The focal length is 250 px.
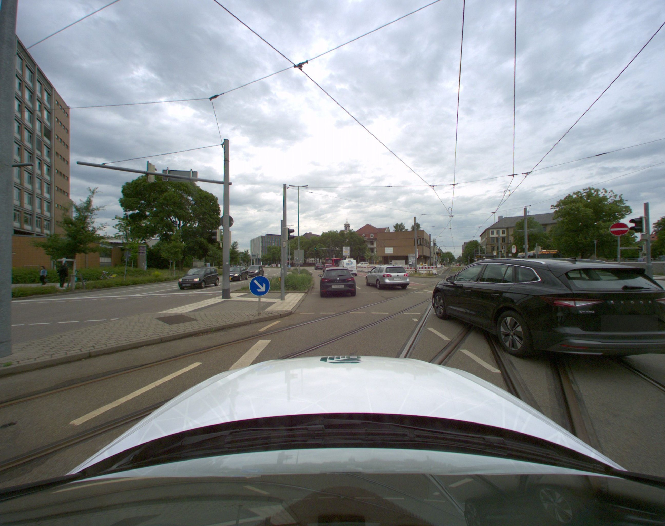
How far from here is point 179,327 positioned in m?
5.79

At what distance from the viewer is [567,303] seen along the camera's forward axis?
3237 mm

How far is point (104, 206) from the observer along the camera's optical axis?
18.9 m

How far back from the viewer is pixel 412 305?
919cm

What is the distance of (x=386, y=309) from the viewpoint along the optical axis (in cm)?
842

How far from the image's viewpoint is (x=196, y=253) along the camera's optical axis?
47.7 m

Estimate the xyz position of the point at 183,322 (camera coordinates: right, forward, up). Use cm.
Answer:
(-397, 645, -155)

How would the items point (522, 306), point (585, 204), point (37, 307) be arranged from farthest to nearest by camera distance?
point (585, 204), point (37, 307), point (522, 306)

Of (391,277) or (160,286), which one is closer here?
(391,277)

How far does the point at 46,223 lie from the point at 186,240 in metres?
29.9

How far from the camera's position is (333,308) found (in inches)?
354

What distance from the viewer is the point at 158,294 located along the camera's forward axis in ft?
49.7

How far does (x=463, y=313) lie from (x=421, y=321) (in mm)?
1278

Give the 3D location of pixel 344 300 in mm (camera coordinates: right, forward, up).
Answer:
(331, 10965, -1686)

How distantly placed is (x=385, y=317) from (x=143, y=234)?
58.0m

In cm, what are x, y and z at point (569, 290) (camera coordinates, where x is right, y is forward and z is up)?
(313, 335, -38)

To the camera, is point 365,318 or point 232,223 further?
point 232,223

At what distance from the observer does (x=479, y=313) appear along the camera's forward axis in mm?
4933

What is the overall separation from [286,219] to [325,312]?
11197 millimetres

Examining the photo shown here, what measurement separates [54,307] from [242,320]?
10.5 m

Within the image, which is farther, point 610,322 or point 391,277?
point 391,277

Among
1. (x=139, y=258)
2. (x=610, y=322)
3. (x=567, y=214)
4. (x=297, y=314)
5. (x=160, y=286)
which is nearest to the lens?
(x=610, y=322)

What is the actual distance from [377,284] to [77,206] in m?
22.4
